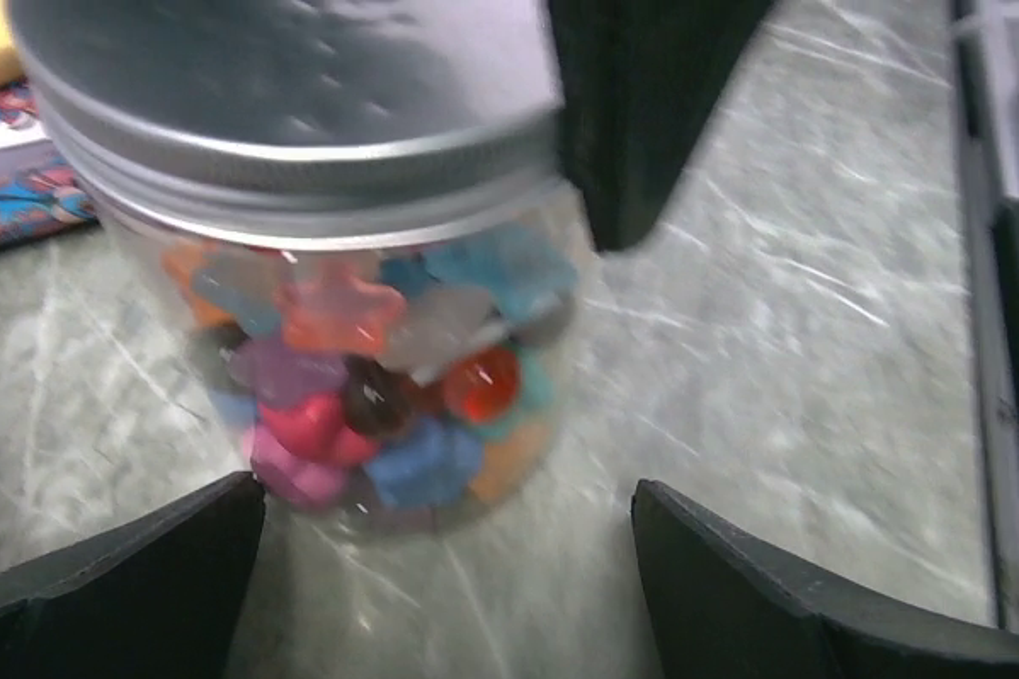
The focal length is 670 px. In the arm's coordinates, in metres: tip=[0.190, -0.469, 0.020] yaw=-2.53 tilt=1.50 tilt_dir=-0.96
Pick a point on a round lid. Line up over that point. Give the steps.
Round lid: at (273, 123)
Where the gripper would land: (445, 491)
Error right in the image ≈ -0.017 m
Error up in the image ≈ -0.007 m, after correcting for the viewing angle (in raw pixels, the point is above the landing spot)
Image right, in the arm's axes = (cos(yaw), sin(yaw)) = (cos(-2.53), sin(-2.53)) = (-0.819, -0.574)
Image up, in the arm's axes = (-sin(yaw), cos(yaw)) = (0.574, -0.819)
Move = error right * image right + error up * image up = -0.017 * (-0.819, -0.574) + (-0.007) * (0.574, -0.819) = (0.010, 0.015) m
Target = tip + move = (0.190, -0.469) + (0.010, 0.015) = (0.200, -0.454) m
Length of the move = sqrt(0.010^2 + 0.015^2) = 0.018 m
Lined up already (within 0.02 m)? 0.018 < 0.02, so yes
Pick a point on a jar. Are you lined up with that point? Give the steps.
Jar: at (335, 196)
Where the gripper would land: (445, 491)
Error right in the image ≈ -0.011 m
Error up in the image ≈ -0.012 m, after correcting for the viewing angle (in raw pixels, the point is above the landing spot)
Image right, in the arm's axes = (cos(yaw), sin(yaw)) = (cos(-2.53), sin(-2.53)) = (-0.819, -0.574)
Image up, in the arm's axes = (-sin(yaw), cos(yaw)) = (0.574, -0.819)
Move = error right * image right + error up * image up = -0.011 * (-0.819, -0.574) + (-0.012) * (0.574, -0.819) = (0.002, 0.016) m
Target = tip + move = (0.190, -0.469) + (0.002, 0.016) = (0.192, -0.453) m
Length of the move = sqrt(0.002^2 + 0.016^2) = 0.016 m
Lined up (within 0.02 m)? 0.016 < 0.02, so yes
